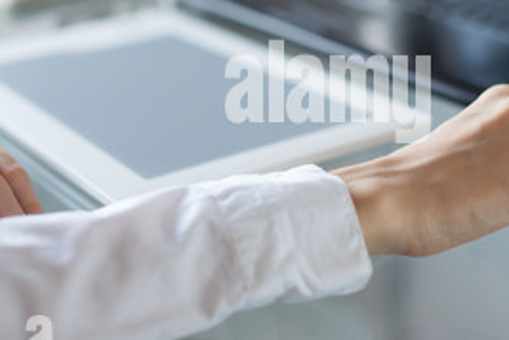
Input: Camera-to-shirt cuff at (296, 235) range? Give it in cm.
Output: Depth: 66.8 centimeters.
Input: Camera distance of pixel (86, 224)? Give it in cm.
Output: Depth: 66.2 centimeters.
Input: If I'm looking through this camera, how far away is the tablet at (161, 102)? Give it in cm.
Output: 83.3 centimeters.
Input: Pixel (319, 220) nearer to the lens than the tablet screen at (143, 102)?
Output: Yes
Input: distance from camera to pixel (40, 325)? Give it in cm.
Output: About 63.5 centimeters.
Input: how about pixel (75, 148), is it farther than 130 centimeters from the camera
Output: No
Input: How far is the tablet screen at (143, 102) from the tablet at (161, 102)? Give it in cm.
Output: roughly 1.0 centimeters
